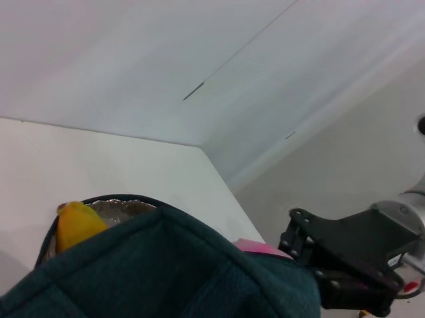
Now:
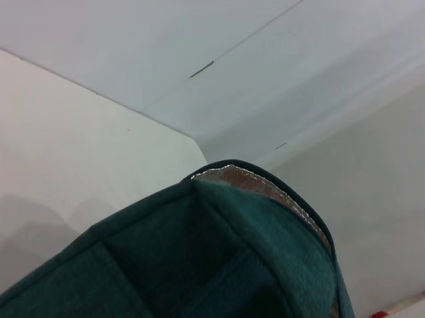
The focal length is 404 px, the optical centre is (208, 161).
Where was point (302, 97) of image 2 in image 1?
[300, 90]
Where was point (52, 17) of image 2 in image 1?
[43, 84]
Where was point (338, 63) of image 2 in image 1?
[330, 55]
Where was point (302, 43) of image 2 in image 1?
[288, 48]
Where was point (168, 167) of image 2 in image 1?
[173, 185]
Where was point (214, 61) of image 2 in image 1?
[203, 82]
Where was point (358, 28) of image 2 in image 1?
[344, 23]
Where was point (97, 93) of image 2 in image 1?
[97, 131]
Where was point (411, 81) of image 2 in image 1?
[415, 53]
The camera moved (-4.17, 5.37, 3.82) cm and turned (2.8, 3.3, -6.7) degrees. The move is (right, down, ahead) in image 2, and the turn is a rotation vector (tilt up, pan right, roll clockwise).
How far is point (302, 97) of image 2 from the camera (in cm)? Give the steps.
Same point in image 1: (300, 90)
Lens distortion: small
With the camera's turn undone = (300, 90) rotated by (-2.8, -3.3, 6.7) degrees = (282, 121)
Shift in y = 121 - 97 = 24 px
Pixels from centre = 121 - 161 = -40 px
Depth = (focal length × move down - pixels from centre × move ahead) / shift = (404 × 5.37 - (-40) × 3.82) / 24 = (2169.48 - (-152.8)) / 24 = 2322.28 / 24 = 96.8 cm
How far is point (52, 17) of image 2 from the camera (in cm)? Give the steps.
Same point in image 1: (43, 84)
Lens distortion: small
With the camera's turn undone = (43, 84) rotated by (-2.8, -3.3, 6.7) degrees = (26, 82)
Shift in y = 82 - 17 = 65 px
Pixels from centre = 82 - 161 = -79 px
Depth = (focal length × move down - pixels from centre × move ahead) / shift = (404 × 5.37 - (-79) × 3.82) / 65 = (2169.48 - (-301.78)) / 65 = 2471.26 / 65 = 38.0 cm
